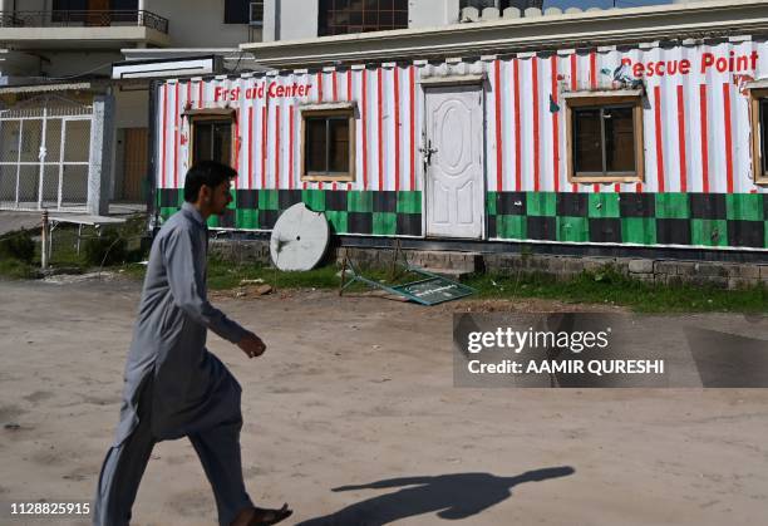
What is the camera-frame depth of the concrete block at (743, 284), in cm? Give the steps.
Edge pixels: (727, 283), (760, 283)
True span across the view ≈ 42.9 cm
Apparent span = 760 - 727 = 33 px
Focal length ≈ 700 px
Depth = focal length * true span / apparent span = 700 * 42.9 / 33 = 910.0 cm
